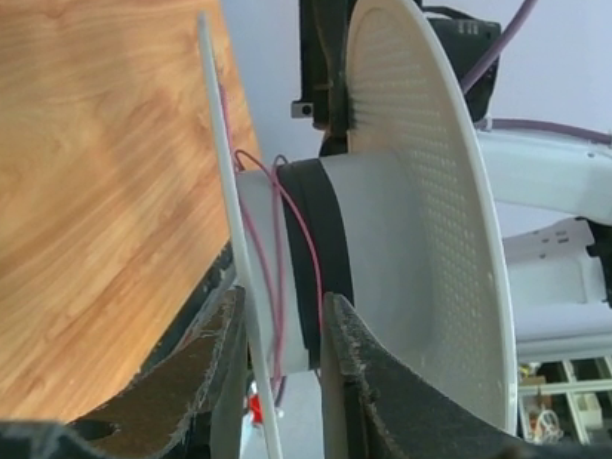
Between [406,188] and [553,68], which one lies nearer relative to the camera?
[406,188]

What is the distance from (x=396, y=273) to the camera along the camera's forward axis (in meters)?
0.228

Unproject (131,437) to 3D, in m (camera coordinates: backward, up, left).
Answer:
(-0.068, -0.022, 0.019)

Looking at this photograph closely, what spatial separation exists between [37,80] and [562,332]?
2.582 ft

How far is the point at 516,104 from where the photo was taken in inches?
32.05

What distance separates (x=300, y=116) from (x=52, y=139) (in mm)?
160

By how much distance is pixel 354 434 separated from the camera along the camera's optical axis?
76mm

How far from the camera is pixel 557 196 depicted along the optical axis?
0.488 metres

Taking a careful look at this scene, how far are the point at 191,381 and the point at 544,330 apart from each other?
918mm

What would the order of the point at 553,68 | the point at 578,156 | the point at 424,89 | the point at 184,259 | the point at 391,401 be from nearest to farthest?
the point at 391,401
the point at 424,89
the point at 578,156
the point at 184,259
the point at 553,68

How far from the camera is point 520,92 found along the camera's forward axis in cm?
80.9

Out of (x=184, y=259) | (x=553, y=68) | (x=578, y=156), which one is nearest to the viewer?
(x=578, y=156)

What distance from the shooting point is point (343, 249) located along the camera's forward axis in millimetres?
232

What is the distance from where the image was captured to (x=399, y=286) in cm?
22.7

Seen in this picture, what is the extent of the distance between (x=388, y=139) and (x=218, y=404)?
0.193m

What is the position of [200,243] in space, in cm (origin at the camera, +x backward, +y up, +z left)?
(-60.4, -1.3, 9.9)

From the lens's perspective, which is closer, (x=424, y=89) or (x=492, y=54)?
(x=424, y=89)

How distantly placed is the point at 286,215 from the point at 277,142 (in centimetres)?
66.0

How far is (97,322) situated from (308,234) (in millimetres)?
244

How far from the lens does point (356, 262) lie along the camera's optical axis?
23.1cm

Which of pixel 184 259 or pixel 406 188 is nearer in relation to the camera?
pixel 406 188

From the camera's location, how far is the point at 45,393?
1.197 ft

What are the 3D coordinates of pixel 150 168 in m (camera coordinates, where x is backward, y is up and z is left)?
(-0.528, 0.051, 0.129)
